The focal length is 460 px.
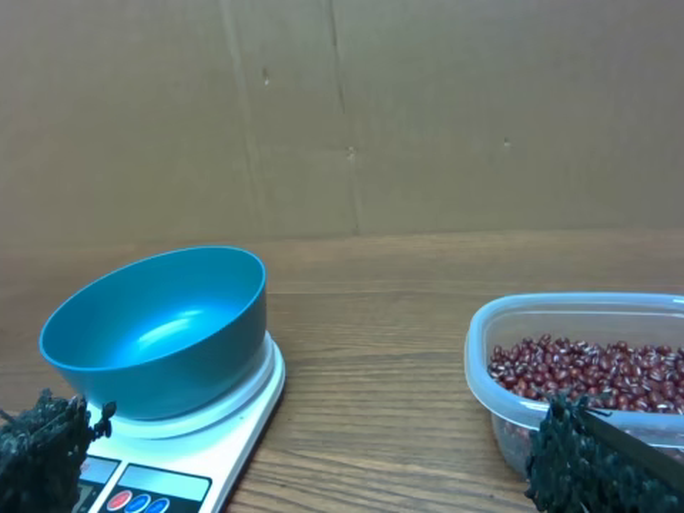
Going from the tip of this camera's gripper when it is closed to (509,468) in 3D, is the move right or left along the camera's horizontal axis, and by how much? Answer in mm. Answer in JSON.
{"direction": "right", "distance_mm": 111}

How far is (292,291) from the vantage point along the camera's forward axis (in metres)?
0.539

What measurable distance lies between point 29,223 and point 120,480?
68.7 centimetres

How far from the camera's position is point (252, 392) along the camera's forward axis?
34.0 centimetres

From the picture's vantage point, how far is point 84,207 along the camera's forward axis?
756mm

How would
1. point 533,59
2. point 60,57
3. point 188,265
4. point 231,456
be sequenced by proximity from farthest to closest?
point 60,57 → point 533,59 → point 188,265 → point 231,456

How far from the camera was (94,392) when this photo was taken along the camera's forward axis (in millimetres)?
291

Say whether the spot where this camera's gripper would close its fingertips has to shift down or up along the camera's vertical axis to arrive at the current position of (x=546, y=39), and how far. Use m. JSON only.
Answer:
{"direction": "up", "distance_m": 0.272}

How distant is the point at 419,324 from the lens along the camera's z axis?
17.65 inches

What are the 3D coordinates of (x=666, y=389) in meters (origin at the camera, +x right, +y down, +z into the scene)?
(0.187, 0.077, 0.275)

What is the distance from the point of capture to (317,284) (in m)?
0.546

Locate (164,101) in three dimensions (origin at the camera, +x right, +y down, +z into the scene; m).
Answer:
(-0.253, -0.221, 0.644)

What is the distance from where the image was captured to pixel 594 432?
3.21 inches

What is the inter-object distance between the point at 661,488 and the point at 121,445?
33.9 centimetres

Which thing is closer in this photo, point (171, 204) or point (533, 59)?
point (533, 59)

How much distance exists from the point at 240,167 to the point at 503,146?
1.165 ft

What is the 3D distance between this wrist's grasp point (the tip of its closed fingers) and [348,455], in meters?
0.248

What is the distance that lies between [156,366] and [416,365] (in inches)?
8.43

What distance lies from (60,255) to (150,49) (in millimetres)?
386

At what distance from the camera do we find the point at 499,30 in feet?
1.702

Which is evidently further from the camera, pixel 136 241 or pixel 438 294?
pixel 136 241

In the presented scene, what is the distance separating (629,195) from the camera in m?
0.563

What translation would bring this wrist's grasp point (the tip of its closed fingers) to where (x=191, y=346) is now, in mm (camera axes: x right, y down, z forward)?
(-88, 22, 187)

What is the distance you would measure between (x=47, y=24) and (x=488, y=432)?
0.757 m

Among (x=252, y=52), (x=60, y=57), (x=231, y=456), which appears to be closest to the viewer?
(x=231, y=456)

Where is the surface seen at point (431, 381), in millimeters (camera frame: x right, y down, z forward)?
(71, 100, 377)

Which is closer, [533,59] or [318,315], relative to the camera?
[318,315]
